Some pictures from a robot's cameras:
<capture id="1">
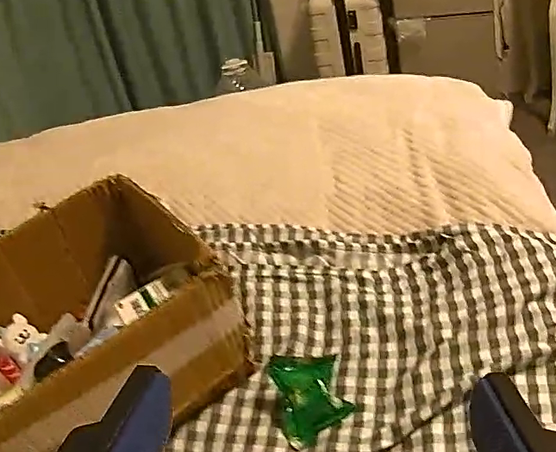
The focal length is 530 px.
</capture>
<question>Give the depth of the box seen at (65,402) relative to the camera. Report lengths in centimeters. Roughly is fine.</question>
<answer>Looks like 36 cm.</answer>
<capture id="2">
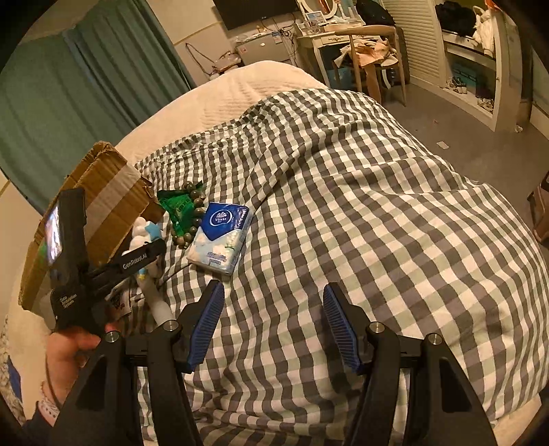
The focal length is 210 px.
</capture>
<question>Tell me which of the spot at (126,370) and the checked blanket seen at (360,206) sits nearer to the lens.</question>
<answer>The spot at (126,370), by the look of it.</answer>
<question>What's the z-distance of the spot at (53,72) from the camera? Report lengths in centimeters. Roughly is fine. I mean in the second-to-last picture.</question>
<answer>Looks like 219 cm.</answer>
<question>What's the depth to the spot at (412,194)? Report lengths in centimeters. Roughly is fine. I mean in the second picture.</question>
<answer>Around 15 cm.</answer>
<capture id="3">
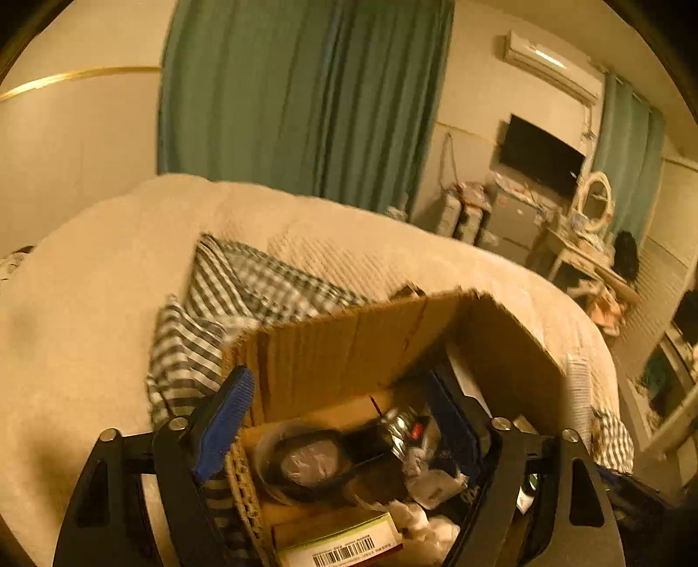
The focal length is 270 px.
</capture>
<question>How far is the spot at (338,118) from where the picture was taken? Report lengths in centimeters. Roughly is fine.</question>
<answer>Close to 191 cm.</answer>
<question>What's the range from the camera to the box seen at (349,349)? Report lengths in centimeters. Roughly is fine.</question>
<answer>That's 23 cm.</answer>
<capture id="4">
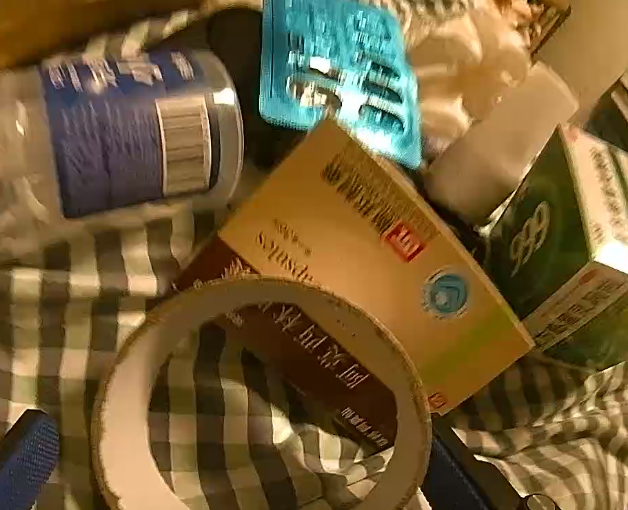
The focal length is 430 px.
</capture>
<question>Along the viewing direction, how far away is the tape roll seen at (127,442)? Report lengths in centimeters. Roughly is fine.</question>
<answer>Its depth is about 10 cm.</answer>
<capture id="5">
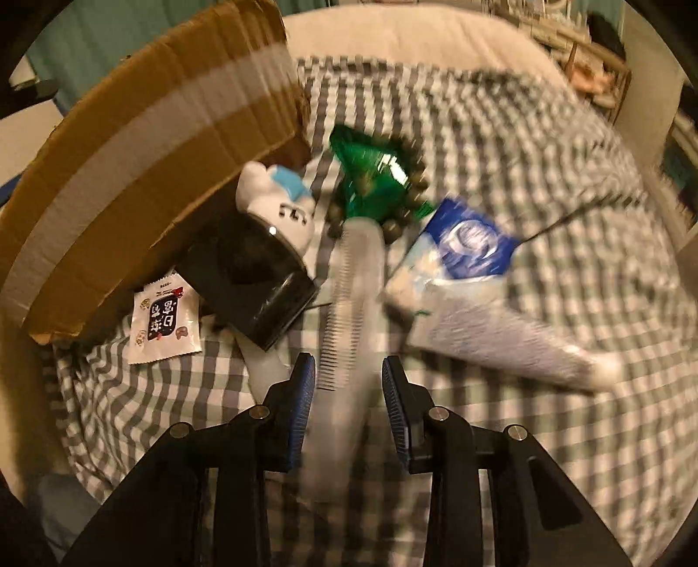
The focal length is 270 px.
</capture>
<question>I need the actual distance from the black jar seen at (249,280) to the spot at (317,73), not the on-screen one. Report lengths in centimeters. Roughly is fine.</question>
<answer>It's about 28 cm.</answer>
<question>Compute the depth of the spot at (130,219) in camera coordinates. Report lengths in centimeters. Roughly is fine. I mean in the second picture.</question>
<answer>Close to 25 cm.</answer>
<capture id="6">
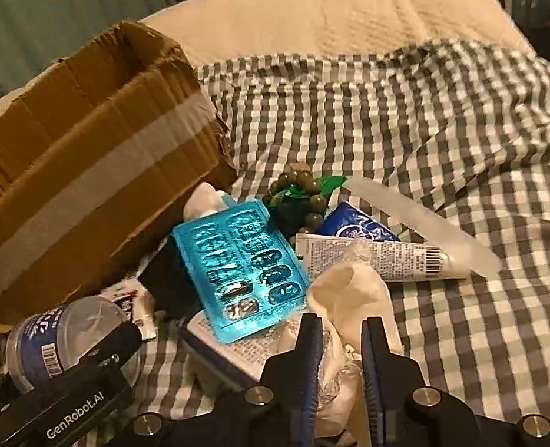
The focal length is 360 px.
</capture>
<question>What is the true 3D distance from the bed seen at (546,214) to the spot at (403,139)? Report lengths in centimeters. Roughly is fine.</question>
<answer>Approximately 15 cm.</answer>
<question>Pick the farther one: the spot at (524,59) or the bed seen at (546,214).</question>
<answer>I'd go with the spot at (524,59).</answer>
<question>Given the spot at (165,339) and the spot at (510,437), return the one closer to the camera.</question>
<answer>The spot at (510,437) is closest.</answer>
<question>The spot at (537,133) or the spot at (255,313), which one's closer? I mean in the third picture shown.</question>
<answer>That's the spot at (255,313).</answer>
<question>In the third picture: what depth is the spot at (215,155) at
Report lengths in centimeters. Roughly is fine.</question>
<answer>It's about 105 cm away.</answer>
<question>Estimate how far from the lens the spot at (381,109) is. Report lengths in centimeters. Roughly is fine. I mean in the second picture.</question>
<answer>Maybe 28 cm.</answer>
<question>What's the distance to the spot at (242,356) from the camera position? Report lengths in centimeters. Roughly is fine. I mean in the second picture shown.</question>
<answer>That's 15 cm.</answer>
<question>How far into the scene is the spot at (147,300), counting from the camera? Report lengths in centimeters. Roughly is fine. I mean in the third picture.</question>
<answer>Roughly 28 cm from the viewpoint.</answer>
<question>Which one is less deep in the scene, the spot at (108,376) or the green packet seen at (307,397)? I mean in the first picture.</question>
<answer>The spot at (108,376), by the look of it.</answer>
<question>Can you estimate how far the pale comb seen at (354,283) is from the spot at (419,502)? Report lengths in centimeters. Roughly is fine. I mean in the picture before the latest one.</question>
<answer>My estimate is 13 cm.</answer>
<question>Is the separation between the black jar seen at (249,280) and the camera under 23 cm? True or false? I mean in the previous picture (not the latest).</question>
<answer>True.</answer>
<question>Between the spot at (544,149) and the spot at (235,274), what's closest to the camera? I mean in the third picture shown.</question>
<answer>the spot at (235,274)</answer>
